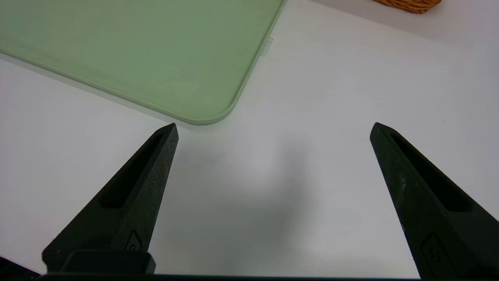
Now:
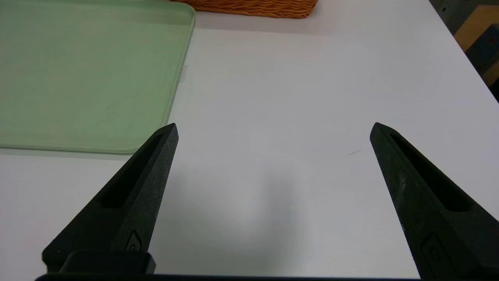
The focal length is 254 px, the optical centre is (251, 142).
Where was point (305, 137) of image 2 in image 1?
hidden
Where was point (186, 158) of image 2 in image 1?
[249, 146]
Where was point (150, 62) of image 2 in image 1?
[235, 24]
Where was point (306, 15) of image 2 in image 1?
[423, 11]
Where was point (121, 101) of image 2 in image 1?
[195, 61]
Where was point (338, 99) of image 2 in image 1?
[437, 126]
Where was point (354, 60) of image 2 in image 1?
[470, 82]
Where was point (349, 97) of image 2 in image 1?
[451, 128]
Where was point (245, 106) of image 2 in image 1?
[327, 104]
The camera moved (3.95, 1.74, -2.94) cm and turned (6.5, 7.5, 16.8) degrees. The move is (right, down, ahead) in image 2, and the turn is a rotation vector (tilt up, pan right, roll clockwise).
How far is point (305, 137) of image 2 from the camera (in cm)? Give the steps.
Same point in image 1: hidden, so can't triangulate
Estimated depth: about 27.2 cm
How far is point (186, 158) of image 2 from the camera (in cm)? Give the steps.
Same point in image 1: (249, 146)
Lens distortion: small
Corrected for the turn = (249, 146) rotated by (-6.5, -7.5, -16.8) degrees = (221, 180)
Shift in x = 221 - 186 = 35 px
Pixels from centre = 221 - 251 = -30 px
Depth = (focal length * move right - pixels from centre * move ahead) / shift = (254 * 3.95 - (-30) * (-2.94)) / 35 = (1003.3 - 88.2) / 35 = 915.1 / 35 = 26.1 cm
